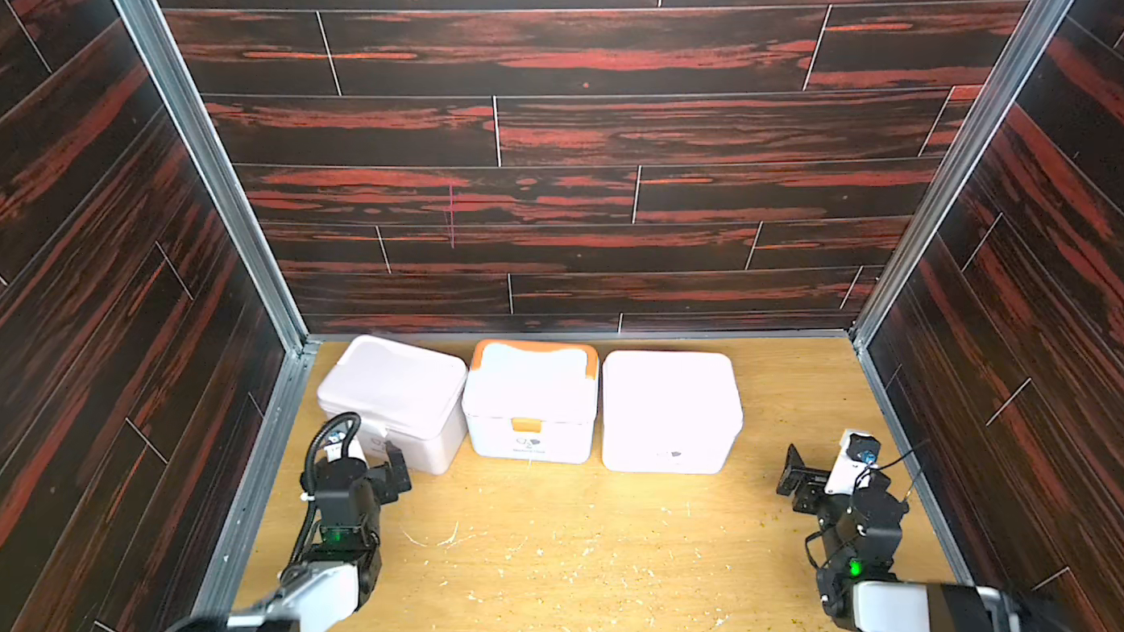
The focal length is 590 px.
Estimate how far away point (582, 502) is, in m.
0.990
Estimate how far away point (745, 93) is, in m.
0.859
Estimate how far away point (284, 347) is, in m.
1.245
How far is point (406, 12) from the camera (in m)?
0.779
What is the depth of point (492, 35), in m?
0.799
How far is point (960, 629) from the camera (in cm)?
46.8
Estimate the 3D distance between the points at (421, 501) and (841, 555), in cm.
64.6
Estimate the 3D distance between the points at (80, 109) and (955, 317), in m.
1.278
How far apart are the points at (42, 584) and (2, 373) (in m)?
0.234
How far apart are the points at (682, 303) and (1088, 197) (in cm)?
61.0
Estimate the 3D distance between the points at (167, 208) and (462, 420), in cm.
53.3
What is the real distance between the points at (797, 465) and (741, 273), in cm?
44.9
